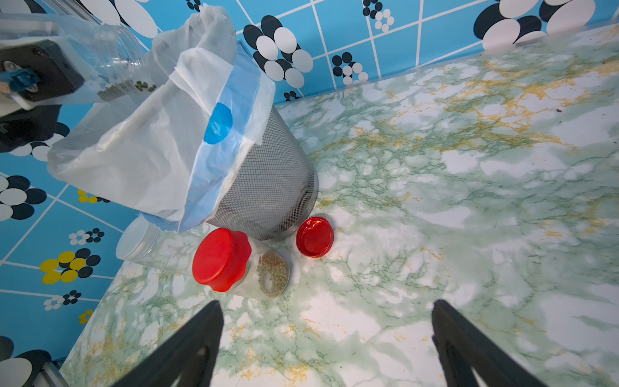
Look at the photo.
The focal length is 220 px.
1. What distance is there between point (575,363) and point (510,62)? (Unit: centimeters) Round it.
41cm
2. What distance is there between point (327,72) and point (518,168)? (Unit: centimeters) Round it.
44cm
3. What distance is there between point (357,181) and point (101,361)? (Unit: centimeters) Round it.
60cm
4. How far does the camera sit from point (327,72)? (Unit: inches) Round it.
22in
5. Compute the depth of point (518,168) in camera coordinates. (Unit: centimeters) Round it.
29cm
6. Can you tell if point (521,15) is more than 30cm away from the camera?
yes
